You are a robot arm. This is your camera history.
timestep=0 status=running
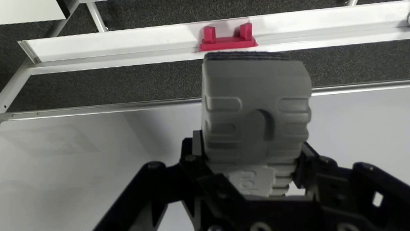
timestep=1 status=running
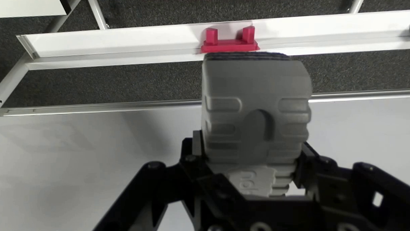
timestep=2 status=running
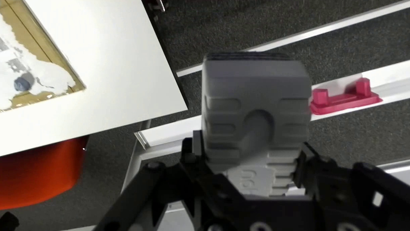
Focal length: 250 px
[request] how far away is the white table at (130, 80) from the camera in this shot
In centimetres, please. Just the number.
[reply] 50.1
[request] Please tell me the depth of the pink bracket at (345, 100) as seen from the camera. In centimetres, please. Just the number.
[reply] 63.7
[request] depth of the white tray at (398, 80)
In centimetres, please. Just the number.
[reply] 62.7
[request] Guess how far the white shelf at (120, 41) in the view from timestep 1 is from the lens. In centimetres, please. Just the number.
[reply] 67.4
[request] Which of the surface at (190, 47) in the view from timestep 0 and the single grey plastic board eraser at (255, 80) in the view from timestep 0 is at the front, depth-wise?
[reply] single grey plastic board eraser at (255, 80) in the view from timestep 0
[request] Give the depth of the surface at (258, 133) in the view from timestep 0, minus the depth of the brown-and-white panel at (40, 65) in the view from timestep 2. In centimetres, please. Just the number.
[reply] -34.2
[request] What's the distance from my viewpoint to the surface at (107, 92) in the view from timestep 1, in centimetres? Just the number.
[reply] 201.2
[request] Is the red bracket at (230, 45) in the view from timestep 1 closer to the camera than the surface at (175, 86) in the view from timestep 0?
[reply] Yes
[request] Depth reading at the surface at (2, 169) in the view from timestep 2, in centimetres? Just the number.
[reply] 85.1
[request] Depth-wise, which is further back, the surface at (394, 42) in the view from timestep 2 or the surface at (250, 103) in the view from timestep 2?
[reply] surface at (394, 42) in the view from timestep 2
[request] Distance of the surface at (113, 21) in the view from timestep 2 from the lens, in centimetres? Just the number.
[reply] 42.5
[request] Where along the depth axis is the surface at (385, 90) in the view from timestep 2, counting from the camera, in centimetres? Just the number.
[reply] 64.9
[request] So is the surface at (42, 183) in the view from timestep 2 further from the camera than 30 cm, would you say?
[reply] Yes
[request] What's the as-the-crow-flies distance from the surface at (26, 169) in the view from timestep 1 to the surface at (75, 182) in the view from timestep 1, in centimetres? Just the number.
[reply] 10.5
